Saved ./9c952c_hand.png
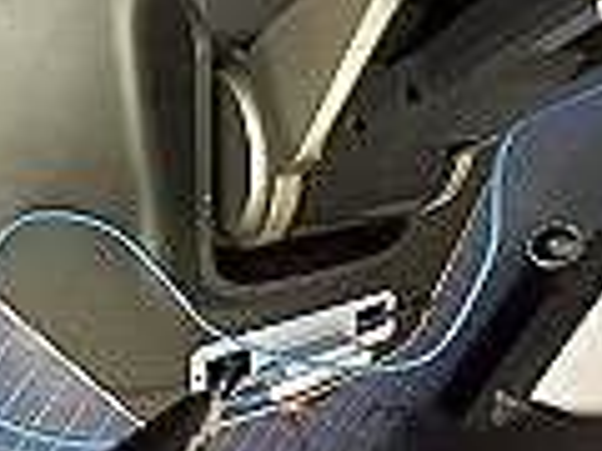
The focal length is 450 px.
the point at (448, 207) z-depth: 478mm
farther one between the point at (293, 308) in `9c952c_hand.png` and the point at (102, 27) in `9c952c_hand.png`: the point at (293, 308) in `9c952c_hand.png`
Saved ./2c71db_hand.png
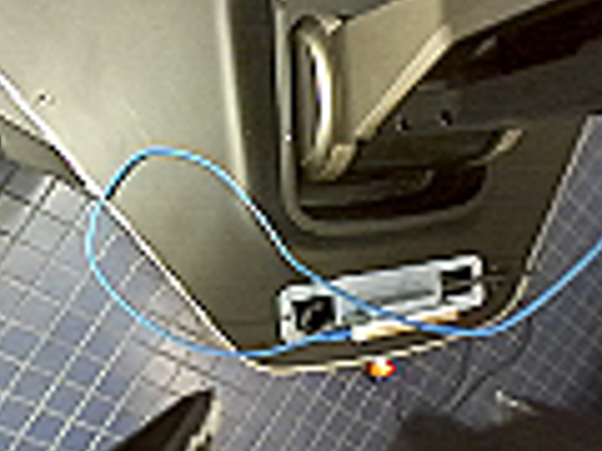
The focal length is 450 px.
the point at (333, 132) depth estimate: 317mm
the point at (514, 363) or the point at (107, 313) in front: the point at (107, 313)
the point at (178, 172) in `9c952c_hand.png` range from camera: 292mm
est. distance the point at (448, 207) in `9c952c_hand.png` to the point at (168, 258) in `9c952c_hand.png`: 300mm
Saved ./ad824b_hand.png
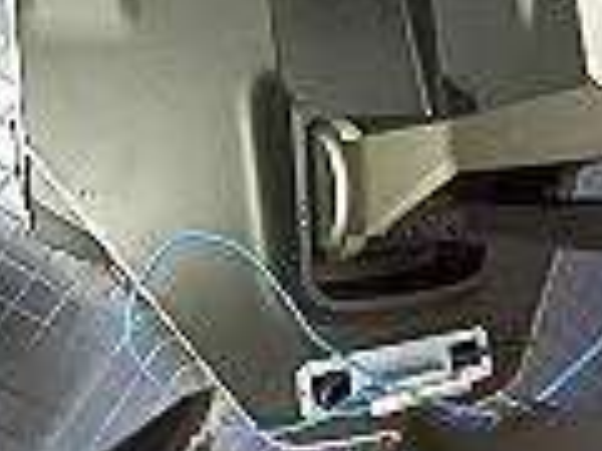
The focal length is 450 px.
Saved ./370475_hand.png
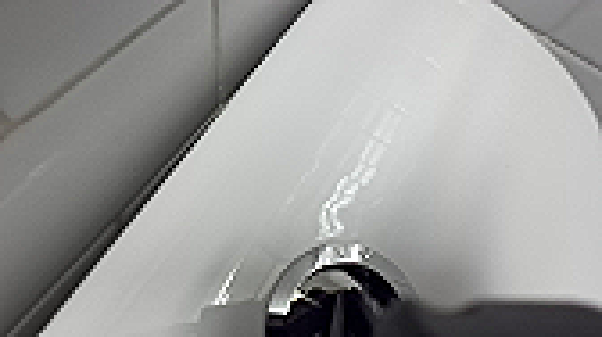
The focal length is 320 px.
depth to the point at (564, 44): 251mm
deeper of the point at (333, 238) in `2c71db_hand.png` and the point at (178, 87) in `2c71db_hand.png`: the point at (333, 238) in `2c71db_hand.png`
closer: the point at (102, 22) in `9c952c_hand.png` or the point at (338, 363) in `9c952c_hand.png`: the point at (102, 22) in `9c952c_hand.png`
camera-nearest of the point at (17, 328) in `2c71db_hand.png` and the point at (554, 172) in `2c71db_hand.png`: the point at (554, 172) in `2c71db_hand.png`
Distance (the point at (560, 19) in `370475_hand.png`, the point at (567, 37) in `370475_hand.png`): 16mm
